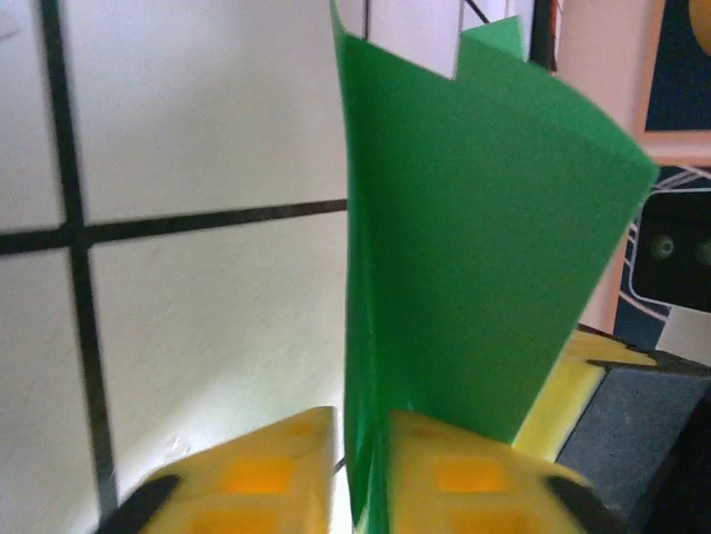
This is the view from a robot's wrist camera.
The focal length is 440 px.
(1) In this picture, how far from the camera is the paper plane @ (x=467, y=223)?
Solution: ~7.2 cm
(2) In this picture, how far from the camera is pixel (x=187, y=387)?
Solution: ~9.9 cm
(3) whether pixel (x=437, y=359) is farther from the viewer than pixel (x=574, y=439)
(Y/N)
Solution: N
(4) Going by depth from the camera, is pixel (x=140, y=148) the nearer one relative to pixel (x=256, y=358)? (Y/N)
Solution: Y
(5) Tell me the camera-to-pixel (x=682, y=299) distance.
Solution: ~16.1 cm
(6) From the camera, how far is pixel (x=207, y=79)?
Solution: ~9.3 cm
